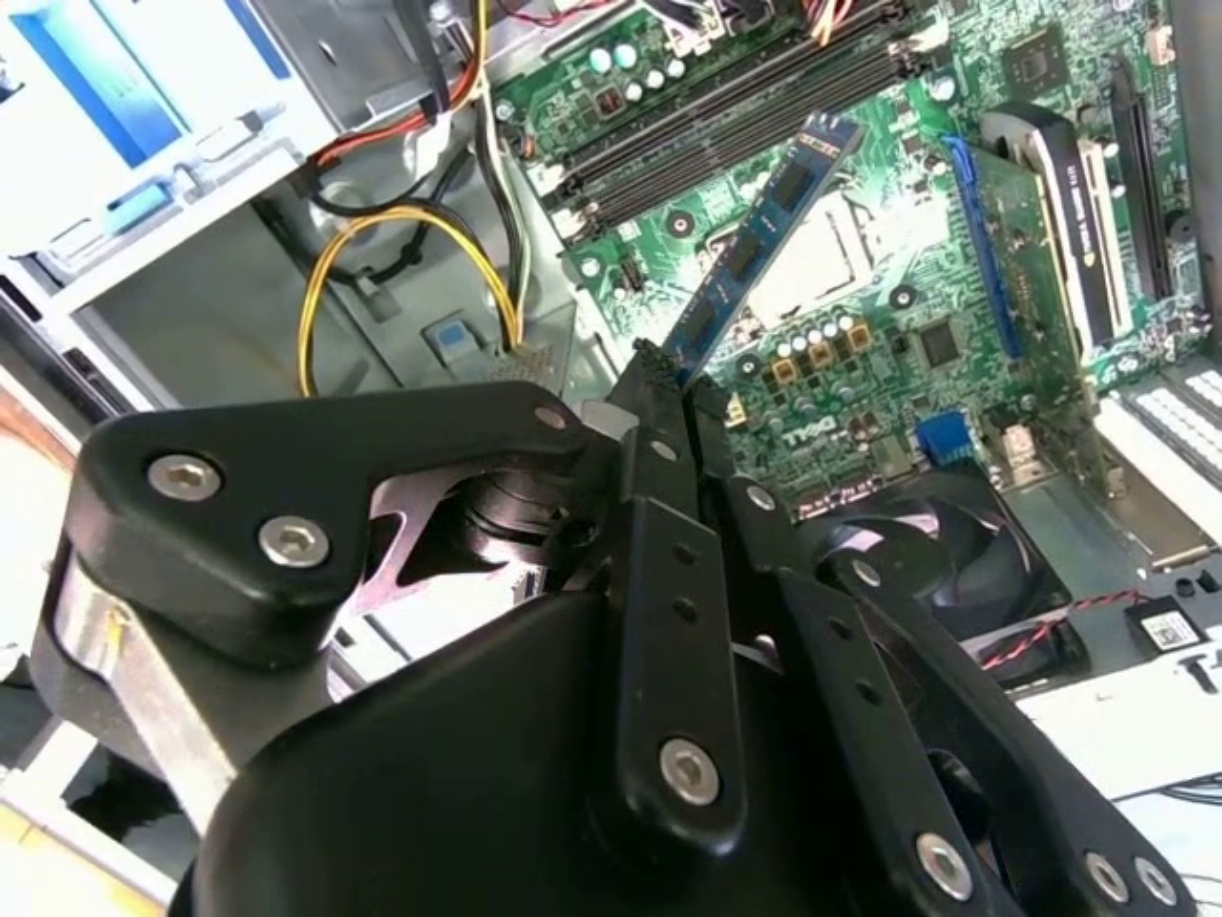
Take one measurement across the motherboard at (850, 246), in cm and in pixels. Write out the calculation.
Actual size ≈ 25.7 cm
Edge pixels: (575, 277), (1188, 208)
Apparent size = √((1188 − 575)² + (277 − 208)²) = 617 px
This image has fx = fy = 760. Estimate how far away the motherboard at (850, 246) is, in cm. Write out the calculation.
Depth = focal length × actual size ÷ apparent size = 760 × 25.7 ÷ 617 = 31.7 cm
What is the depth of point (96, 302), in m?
0.201
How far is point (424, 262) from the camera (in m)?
0.343
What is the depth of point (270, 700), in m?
0.069
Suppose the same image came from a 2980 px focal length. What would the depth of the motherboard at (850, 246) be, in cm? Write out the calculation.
Depth = focal length × actual size ÷ apparent size = 2980 × 25.7 ÷ 617 = 124.1 cm
